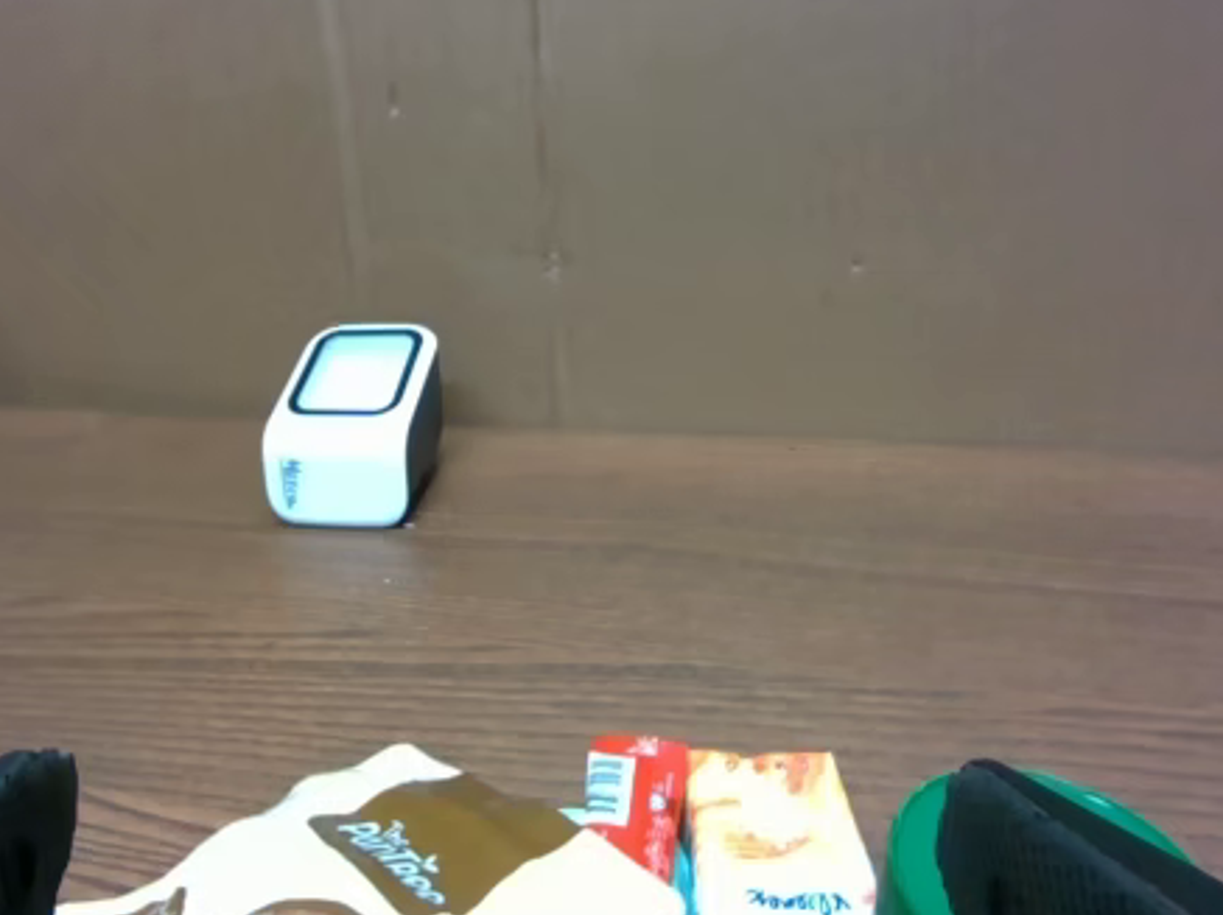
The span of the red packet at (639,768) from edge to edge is 1.2 inches.
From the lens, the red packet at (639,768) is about 12.1 inches away.
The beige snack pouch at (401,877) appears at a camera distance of 10.6 inches.
